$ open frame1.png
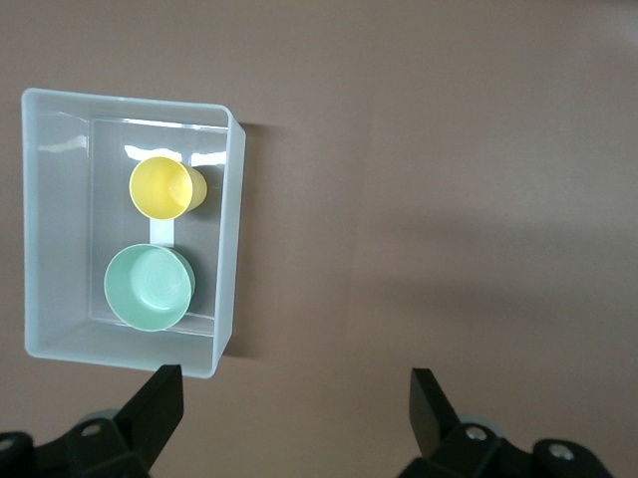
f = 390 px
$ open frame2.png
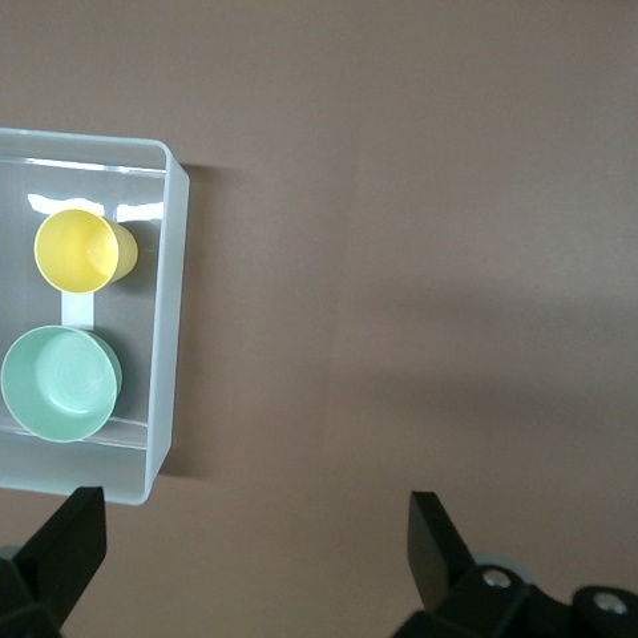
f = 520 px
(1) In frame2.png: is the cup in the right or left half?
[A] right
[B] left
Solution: B
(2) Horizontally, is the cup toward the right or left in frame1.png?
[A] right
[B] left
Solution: B
